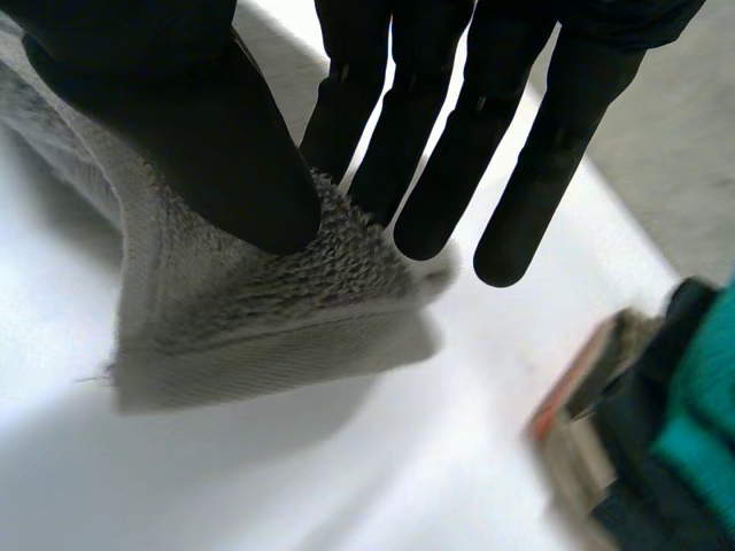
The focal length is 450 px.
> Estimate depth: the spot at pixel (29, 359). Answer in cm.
18.6 cm
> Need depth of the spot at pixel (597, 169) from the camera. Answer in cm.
62.6 cm
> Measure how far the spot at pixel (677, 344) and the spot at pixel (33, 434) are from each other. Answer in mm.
344 mm
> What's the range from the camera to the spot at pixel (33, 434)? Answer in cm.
17.6 cm
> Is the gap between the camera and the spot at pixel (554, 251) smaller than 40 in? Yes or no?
yes
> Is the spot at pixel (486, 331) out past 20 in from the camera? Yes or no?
no
